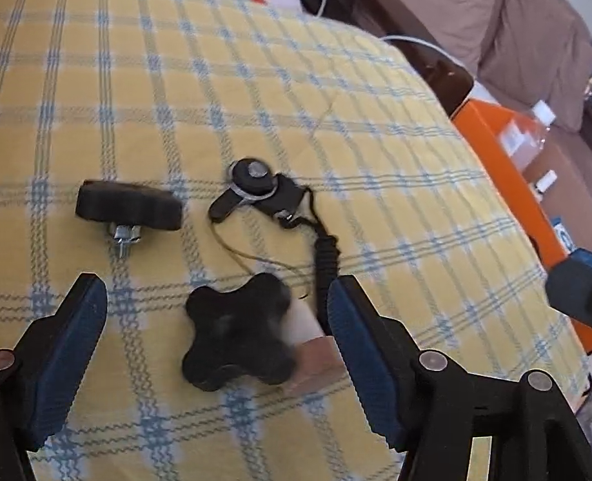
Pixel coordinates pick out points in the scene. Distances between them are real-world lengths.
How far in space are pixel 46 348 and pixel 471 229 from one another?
256 mm

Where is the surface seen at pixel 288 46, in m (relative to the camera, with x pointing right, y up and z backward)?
(-0.002, 0.147, -0.280)

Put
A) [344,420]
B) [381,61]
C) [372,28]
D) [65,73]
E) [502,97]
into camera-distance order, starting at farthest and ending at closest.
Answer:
[502,97] → [372,28] → [381,61] → [65,73] → [344,420]

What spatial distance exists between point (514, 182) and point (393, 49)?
7.34 inches

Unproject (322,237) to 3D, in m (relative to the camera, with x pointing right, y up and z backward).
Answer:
(0.012, 0.001, -0.180)

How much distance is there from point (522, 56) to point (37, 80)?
60.44 inches

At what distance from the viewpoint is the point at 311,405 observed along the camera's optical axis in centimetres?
14.1

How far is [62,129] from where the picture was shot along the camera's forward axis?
15.0 cm

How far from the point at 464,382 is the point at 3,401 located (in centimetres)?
9.2

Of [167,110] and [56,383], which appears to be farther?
[167,110]

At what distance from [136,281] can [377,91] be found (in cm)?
25.1

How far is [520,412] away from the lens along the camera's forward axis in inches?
2.68

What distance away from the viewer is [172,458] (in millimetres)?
109

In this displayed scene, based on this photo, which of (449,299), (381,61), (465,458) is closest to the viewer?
(465,458)

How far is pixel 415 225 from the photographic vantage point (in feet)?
0.75

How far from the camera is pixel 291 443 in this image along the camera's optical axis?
13.0 cm

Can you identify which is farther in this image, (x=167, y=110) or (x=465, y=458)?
(x=167, y=110)

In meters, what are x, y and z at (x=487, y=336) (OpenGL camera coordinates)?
(0.112, -0.058, -0.208)

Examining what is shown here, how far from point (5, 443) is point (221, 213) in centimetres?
12.8

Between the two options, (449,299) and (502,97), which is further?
(502,97)

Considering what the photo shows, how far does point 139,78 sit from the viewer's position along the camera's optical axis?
0.19 meters

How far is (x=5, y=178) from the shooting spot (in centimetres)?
12.5

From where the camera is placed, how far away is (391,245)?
210mm
